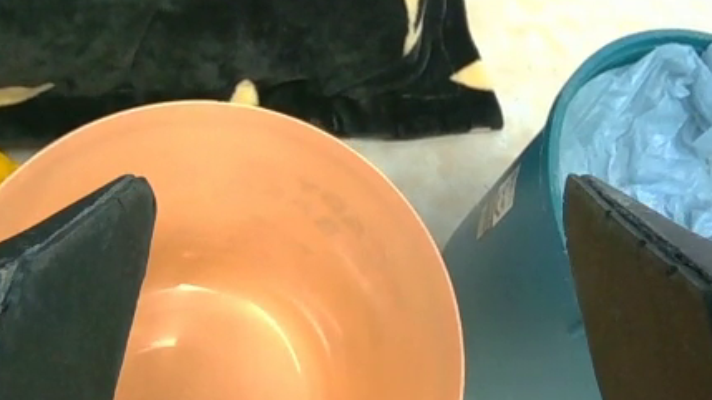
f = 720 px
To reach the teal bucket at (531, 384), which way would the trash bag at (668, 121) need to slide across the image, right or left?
Left.
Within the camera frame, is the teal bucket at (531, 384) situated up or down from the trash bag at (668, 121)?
Down.
